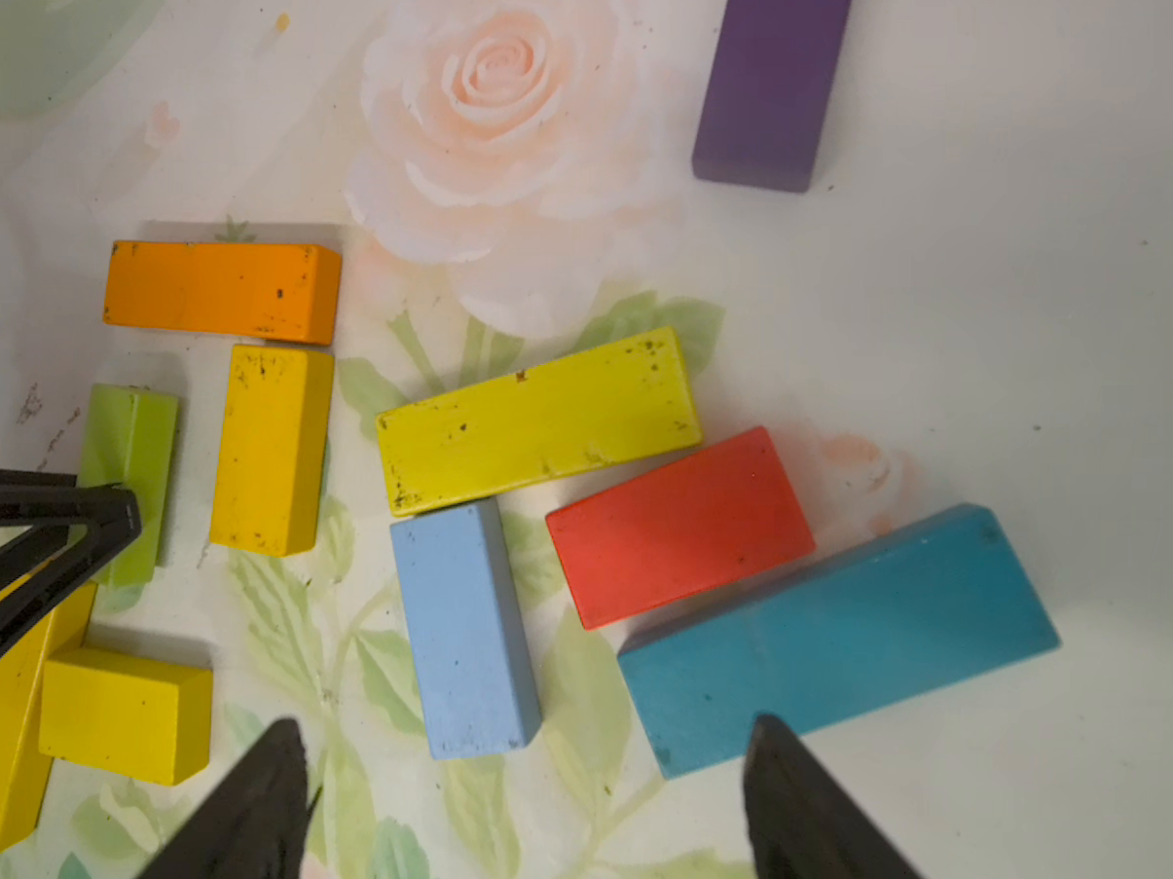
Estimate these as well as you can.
A grasp on the light blue block at <463, 626> requires a jaw opening of about 3.2 cm.
Tip to tip, the red block at <676, 527> measures about 5.9 cm.
Looking through the camera, the lime-yellow block at <537, 418> is about 17.5 cm away.
The straight-line distance between the teal block at <839, 631> and the red block at <676, 527> is 4.1 cm.
The estimated depth of the red block at <676, 527> from the camera is 16.1 cm.
The straight-line distance between the light blue block at <463, 626> and the purple block at <780, 52> is 16.0 cm.
